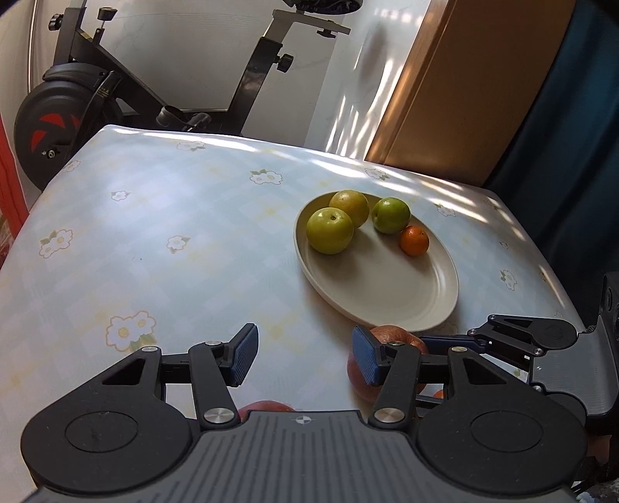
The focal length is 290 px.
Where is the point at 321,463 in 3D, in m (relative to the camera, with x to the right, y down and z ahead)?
(0.003, 0.039, 0.046)

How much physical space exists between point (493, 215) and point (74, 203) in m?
0.734

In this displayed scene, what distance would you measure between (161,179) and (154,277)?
6.13 inches

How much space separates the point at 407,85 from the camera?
17.41 inches

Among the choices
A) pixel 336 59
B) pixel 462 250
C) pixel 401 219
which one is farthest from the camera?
pixel 336 59

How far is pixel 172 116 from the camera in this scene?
515 mm

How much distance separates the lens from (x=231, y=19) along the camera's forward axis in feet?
2.267

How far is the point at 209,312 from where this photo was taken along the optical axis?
23.6cm

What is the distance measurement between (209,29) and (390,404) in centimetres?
109.5

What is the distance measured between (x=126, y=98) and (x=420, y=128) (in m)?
0.757

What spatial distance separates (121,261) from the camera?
240 millimetres

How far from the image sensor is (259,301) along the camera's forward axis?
257mm

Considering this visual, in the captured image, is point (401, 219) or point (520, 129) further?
point (520, 129)

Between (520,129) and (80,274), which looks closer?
(80,274)

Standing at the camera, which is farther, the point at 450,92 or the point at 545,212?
the point at 545,212

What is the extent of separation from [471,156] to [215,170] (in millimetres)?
553

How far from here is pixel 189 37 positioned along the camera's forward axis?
709 millimetres

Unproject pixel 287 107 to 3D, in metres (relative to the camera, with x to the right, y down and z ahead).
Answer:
(-0.066, -0.597, 1.008)

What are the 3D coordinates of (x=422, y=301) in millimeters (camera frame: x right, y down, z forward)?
(130, 43, 301)

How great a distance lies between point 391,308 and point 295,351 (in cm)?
11.2

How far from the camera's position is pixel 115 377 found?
0.232 feet

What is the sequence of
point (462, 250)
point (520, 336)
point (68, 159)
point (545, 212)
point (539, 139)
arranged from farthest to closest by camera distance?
point (68, 159) → point (545, 212) → point (539, 139) → point (462, 250) → point (520, 336)

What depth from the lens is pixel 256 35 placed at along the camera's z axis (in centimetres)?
75.7
